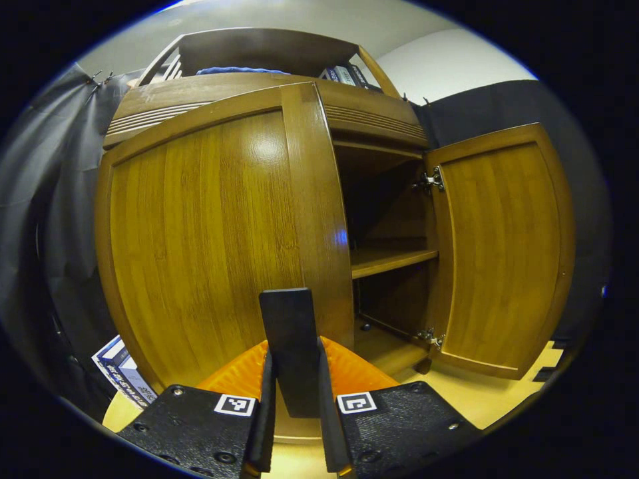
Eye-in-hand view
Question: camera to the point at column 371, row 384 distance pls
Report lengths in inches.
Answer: 2.9 inches

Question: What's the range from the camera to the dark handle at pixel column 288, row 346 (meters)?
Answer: 0.108 meters

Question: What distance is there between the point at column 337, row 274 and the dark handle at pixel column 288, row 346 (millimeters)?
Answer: 68 millimeters

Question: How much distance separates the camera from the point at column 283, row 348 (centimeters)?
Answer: 10.8 centimeters

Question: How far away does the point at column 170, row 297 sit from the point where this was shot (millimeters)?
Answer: 140 millimeters

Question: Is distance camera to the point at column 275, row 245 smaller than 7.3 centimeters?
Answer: nope

